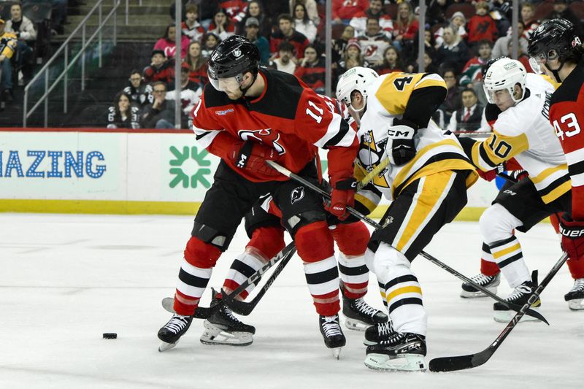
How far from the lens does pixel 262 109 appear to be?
627 centimetres

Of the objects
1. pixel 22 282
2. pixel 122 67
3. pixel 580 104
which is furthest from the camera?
pixel 122 67

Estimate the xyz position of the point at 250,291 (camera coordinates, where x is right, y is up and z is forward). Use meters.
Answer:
(-0.17, -0.39, 7.01)

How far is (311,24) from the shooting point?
16.1m

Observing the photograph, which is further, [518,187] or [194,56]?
[194,56]

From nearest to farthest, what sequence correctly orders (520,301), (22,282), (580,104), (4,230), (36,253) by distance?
(580,104) < (520,301) < (22,282) < (36,253) < (4,230)

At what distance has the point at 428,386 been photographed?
210 inches

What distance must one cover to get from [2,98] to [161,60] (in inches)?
73.7

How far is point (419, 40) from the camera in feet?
51.4

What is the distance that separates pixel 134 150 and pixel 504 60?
31.3 ft

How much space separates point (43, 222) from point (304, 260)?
9.08 metres

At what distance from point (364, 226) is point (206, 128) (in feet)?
2.82

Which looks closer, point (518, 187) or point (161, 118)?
point (518, 187)

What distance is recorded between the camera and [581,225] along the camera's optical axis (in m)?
6.41

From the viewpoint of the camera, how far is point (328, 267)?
6.27 m

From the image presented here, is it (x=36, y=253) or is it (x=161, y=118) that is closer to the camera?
(x=36, y=253)

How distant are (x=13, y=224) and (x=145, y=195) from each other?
202 centimetres

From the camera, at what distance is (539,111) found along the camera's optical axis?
734cm

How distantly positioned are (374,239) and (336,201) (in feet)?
0.96

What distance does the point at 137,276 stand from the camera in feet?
32.0

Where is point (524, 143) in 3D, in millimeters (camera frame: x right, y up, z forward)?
(982, 216, 7449)

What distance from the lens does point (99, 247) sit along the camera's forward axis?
12.2 metres

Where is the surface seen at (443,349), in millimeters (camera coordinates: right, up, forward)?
(554, -569, 6449)
